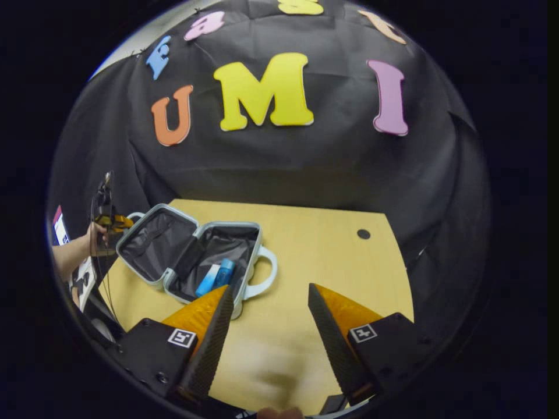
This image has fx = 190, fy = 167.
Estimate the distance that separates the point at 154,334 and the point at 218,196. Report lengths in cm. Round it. 92
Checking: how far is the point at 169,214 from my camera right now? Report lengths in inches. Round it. 26
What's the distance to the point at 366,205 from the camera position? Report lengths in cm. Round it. 79
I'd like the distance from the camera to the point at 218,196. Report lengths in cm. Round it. 94
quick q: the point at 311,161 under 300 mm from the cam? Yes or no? no
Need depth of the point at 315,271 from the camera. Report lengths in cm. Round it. 51
